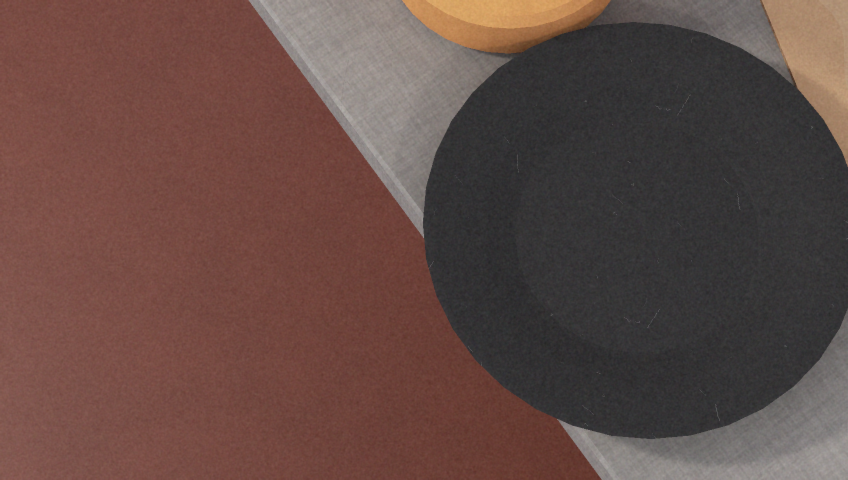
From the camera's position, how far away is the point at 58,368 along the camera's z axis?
1559 mm

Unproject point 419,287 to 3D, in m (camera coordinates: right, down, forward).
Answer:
(-0.004, 0.046, 1.581)

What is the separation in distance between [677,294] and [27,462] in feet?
3.16

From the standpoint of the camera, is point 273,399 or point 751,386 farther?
point 273,399

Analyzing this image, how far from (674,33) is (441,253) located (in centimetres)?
14.6

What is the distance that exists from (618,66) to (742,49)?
0.181 ft

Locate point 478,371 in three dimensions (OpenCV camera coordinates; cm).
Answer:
(5.1, 12.4, 155.6)

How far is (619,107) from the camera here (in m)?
0.74

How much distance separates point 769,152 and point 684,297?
0.250 feet

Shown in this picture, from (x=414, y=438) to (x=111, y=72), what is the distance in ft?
1.57

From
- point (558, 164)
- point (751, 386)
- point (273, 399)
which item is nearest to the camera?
point (751, 386)

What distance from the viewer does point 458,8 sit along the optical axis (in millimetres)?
727

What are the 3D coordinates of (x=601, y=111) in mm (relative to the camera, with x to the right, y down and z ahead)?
(80, -58, 742)

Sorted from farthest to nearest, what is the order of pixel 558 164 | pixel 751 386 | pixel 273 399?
pixel 273 399 > pixel 558 164 > pixel 751 386

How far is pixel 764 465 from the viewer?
700 mm

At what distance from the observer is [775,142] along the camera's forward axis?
73.0cm

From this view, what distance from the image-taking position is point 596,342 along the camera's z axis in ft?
2.34

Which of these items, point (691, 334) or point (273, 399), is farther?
point (273, 399)

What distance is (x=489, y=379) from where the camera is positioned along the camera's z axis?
1.55 meters

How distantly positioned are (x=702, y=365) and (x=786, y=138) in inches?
4.31

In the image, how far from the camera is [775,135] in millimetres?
730

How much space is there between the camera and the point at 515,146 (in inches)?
28.89
